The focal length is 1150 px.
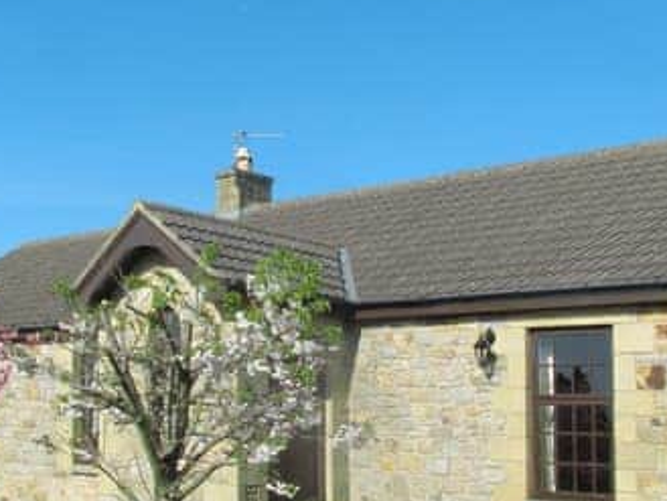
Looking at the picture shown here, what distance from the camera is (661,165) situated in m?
14.9

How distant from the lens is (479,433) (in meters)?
13.6

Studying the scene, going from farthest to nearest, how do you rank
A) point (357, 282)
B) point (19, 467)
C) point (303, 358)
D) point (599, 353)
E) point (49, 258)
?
point (49, 258) → point (19, 467) → point (357, 282) → point (599, 353) → point (303, 358)

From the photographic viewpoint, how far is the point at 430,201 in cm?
1727

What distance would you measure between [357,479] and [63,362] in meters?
6.07

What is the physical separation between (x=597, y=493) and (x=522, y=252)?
311cm

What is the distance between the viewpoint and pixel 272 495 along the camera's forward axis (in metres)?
14.0

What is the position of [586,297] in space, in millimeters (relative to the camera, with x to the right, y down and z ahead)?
(2792, 514, 12598)

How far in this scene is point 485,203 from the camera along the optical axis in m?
16.3

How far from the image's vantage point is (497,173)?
1722cm

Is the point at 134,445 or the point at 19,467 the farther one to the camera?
the point at 19,467

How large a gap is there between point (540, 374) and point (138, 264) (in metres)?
5.22

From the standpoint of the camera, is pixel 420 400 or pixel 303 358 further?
pixel 420 400

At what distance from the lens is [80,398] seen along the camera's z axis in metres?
8.17

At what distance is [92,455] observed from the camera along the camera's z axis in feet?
28.0

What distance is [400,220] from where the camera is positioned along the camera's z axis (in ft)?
55.6

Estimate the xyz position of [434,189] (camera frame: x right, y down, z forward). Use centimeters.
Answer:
(156, -93, 1773)

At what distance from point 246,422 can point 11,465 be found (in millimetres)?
12611

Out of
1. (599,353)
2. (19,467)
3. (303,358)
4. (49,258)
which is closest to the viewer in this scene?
(303,358)

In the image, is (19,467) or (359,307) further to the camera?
(19,467)

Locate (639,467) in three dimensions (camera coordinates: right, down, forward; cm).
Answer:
(327, 232, 1215)

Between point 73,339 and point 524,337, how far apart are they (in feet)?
21.0

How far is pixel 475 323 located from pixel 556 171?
3.52 metres
